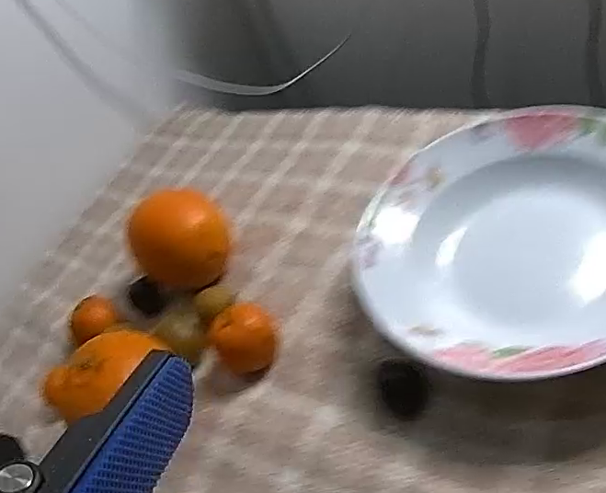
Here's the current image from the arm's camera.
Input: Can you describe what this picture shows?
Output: A gripper with a blue textured pad reaches over a cluster of fruit on a checked cloth, with a white flower-patterned dish to the right.
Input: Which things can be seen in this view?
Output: Several orange fruits, some brownish-green and dark round items, a dish, a checked cloth and part of a blue and black gripper.
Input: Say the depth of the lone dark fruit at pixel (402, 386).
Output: about 0.251 m
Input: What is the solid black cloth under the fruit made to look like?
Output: The cloth isn't solid black; it is a pinkish-beige check with pale lines.
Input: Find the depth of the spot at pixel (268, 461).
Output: about 0.262 m
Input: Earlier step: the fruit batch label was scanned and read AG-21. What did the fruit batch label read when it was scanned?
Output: AG-21
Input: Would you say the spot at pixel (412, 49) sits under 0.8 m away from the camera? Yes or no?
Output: yes
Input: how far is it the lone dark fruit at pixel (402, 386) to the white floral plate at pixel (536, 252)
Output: about 0.101 m
